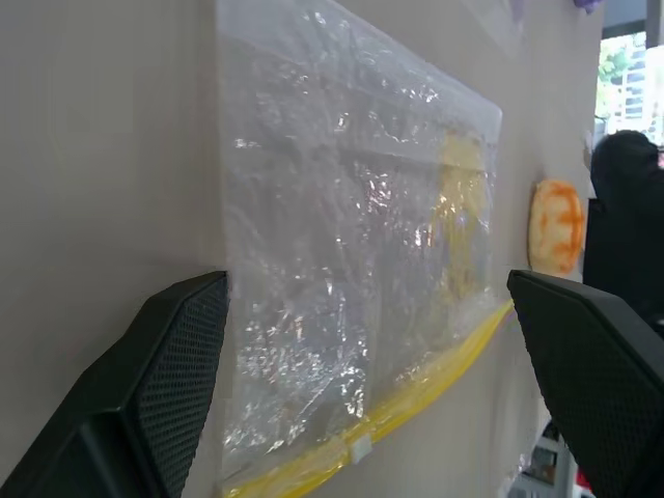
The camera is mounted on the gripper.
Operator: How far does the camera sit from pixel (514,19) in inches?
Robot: 10.4 inches
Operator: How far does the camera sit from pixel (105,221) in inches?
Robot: 3.1 inches
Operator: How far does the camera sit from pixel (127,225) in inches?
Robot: 3.3 inches
